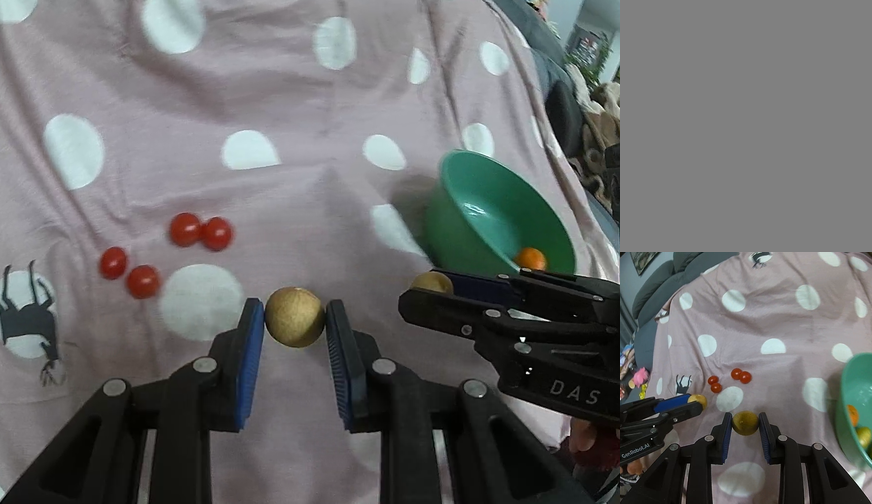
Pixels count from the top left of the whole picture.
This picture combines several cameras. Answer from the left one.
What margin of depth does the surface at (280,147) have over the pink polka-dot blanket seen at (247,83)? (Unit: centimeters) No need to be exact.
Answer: about 7 centimetres
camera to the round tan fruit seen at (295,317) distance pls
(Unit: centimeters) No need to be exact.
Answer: about 12 centimetres
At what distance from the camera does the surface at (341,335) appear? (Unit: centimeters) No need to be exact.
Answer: about 10 centimetres
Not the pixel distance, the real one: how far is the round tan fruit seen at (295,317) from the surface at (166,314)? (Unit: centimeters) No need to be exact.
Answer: about 15 centimetres
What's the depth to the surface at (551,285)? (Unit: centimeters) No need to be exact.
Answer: about 13 centimetres
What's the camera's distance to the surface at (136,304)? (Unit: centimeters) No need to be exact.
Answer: about 22 centimetres
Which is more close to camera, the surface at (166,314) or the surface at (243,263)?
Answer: the surface at (166,314)
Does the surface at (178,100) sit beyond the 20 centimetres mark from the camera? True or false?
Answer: true
